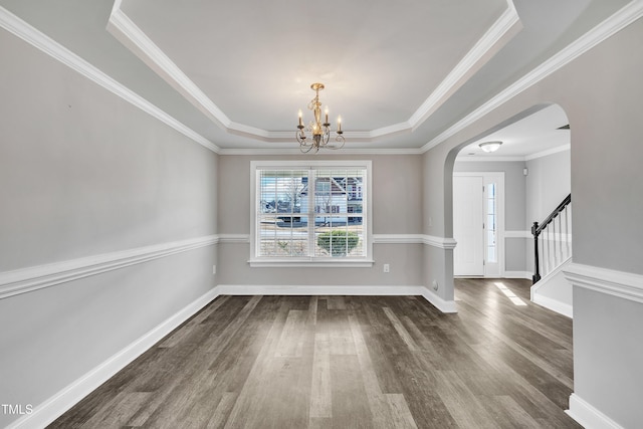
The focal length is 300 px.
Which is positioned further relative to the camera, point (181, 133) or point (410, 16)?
point (181, 133)

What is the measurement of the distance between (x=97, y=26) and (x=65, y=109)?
65 centimetres

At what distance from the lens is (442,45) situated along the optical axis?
2158 mm

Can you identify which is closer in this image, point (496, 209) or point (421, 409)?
point (421, 409)

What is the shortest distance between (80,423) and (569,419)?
10.1 ft

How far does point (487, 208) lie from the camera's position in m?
5.98

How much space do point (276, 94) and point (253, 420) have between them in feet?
9.11

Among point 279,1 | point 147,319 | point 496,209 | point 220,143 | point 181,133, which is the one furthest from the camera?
point 496,209

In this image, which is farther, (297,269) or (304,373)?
(297,269)

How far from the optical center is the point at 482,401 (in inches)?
81.1

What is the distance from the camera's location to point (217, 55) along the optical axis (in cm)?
229

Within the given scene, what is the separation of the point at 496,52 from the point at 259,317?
354 centimetres

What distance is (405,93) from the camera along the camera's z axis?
302 cm

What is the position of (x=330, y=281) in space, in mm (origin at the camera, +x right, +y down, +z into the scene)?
(139, 1095, 4801)

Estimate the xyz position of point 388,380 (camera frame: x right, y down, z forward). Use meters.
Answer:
(0.52, 1.30, 2.31)

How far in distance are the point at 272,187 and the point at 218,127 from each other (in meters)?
1.43

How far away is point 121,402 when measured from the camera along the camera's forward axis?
205 centimetres

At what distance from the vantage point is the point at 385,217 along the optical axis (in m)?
4.79

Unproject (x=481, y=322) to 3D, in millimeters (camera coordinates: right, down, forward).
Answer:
(1949, 1307, 3588)

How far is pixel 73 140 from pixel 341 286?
12.5 feet

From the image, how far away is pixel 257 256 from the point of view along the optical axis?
190 inches

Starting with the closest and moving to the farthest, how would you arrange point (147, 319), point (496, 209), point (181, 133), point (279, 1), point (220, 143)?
point (279, 1), point (147, 319), point (181, 133), point (220, 143), point (496, 209)

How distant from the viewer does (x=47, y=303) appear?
1865mm
